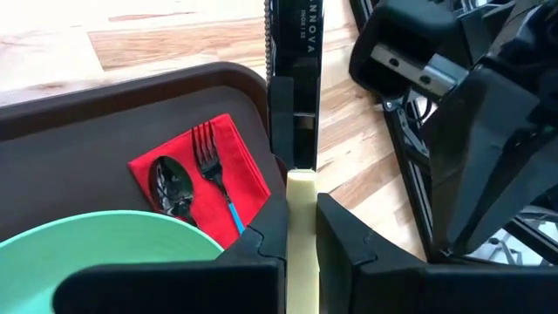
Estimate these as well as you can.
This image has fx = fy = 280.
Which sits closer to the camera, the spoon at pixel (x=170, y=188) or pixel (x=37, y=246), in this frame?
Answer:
pixel (x=37, y=246)
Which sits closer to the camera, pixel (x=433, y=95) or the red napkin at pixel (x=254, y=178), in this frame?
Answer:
pixel (x=433, y=95)
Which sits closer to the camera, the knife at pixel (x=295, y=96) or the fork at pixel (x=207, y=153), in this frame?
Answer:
knife
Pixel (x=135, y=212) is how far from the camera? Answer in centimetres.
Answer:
23
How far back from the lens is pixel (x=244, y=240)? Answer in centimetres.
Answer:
7
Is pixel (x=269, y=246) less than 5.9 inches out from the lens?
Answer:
yep
